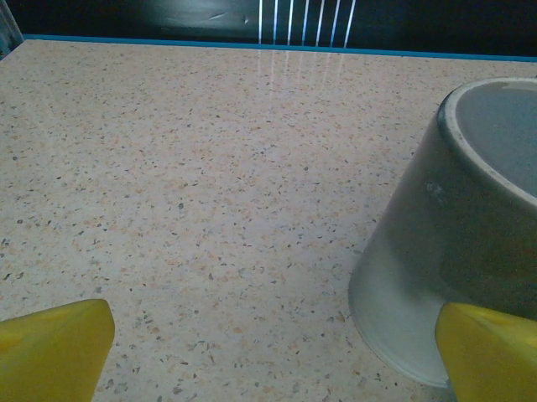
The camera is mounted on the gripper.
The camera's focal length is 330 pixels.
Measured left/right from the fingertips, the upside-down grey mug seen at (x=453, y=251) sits 2.1 inches right.
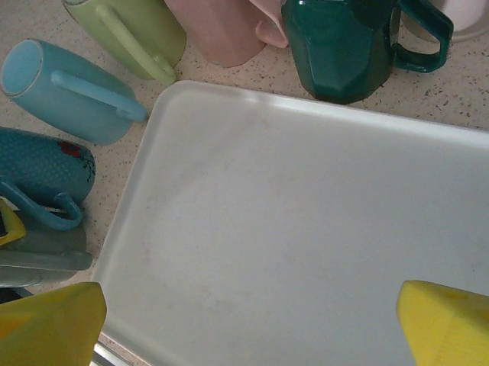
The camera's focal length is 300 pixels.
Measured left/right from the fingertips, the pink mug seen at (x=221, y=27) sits 0.9 inches left.
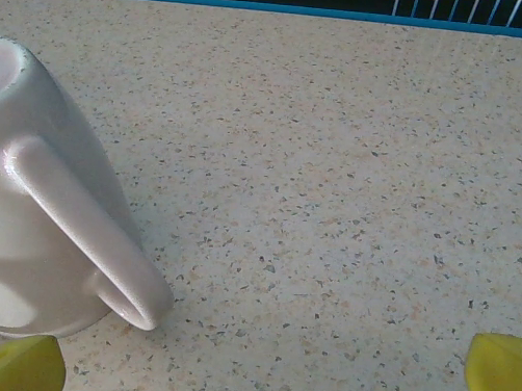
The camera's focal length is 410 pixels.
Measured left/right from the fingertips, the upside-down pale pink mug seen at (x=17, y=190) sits 2.9 inches left.
